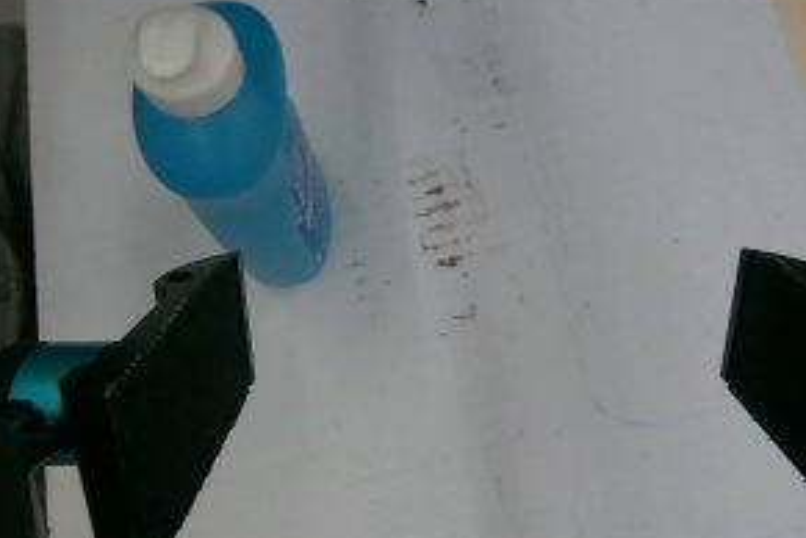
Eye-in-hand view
In reality, the white cap is 3 cm wide.
A straight line from the bottle near (217, 126) to the white cap near (184, 51) would be 3 cm long.
